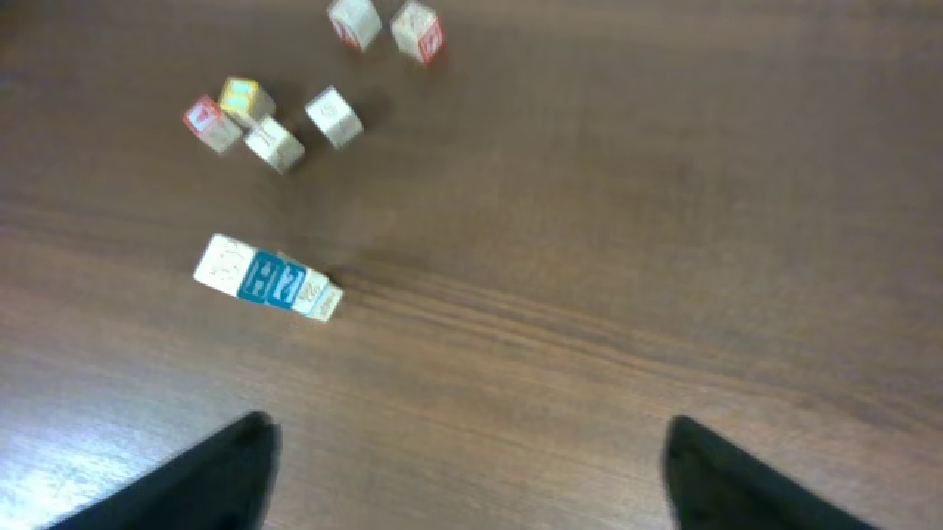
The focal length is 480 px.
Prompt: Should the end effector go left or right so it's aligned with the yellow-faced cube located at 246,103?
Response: Left

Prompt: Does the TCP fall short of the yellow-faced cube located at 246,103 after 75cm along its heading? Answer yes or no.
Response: No

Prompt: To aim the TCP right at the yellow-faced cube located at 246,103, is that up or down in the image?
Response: Up

